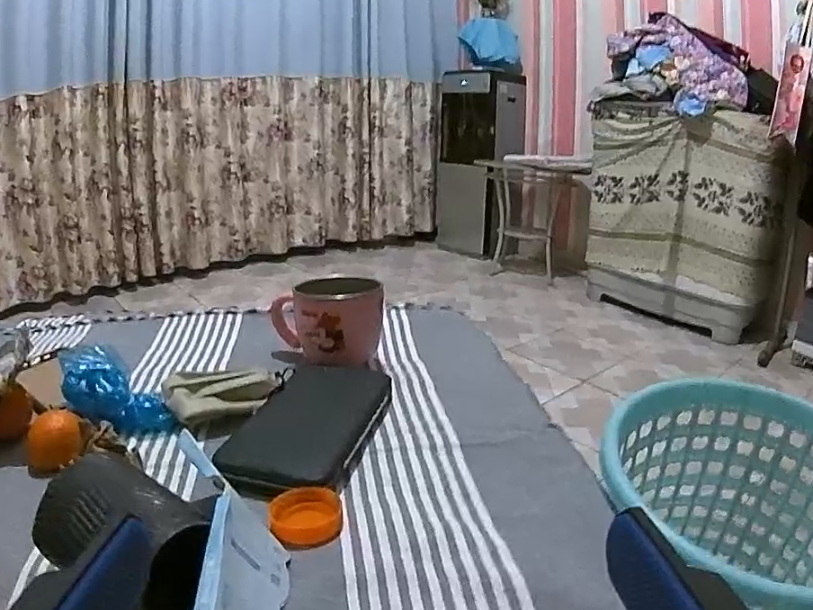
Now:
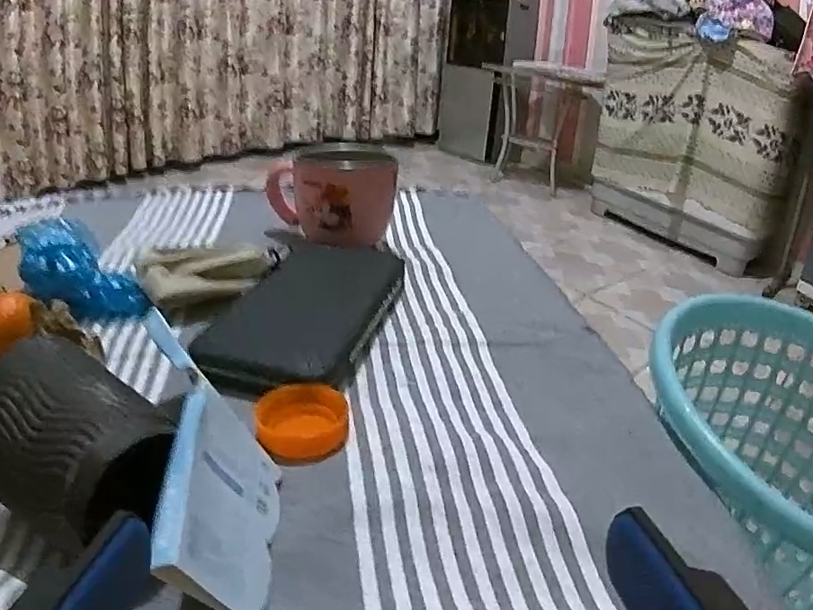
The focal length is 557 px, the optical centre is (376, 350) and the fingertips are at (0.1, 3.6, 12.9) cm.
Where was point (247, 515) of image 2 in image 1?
[264, 585]
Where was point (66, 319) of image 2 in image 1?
[111, 436]
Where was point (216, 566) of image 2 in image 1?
out of view
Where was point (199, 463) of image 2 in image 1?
[227, 546]
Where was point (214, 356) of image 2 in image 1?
[234, 466]
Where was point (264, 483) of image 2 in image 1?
[277, 563]
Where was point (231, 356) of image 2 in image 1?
[248, 465]
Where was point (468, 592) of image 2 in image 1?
out of view
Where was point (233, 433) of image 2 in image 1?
[252, 525]
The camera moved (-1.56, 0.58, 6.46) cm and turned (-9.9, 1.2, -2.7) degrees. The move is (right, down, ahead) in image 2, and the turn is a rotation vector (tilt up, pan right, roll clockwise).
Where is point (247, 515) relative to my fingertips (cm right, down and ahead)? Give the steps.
In image 1: (264, 585)
Lens distortion: too large to triangulate
Estimated depth ≈ 17.5 cm
Right of the camera ≈ -4.3 cm
Down from the camera ≈ 5.5 cm
From the fingertips = (right, down, depth) - fingertips = (-4.3, 5.5, 17.5) - (0.1, 3.6, 12.9) = (-4.4, 1.9, 4.6) cm
Would the fingertips close on that exact spot? no
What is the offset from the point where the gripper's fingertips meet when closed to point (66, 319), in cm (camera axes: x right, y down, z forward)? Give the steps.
In image 1: (111, 436)
Lens distortion: too large to triangulate
Estimated depth ≈ 24.1 cm
Right of the camera ≈ -15.2 cm
Down from the camera ≈ -1.5 cm
From the fingertips = (right, down, depth) - fingertips = (-15.2, -1.5, 24.1) - (0.1, 3.6, 12.9) = (-15.3, -5.1, 11.2) cm
Would the fingertips close on that exact spot? no
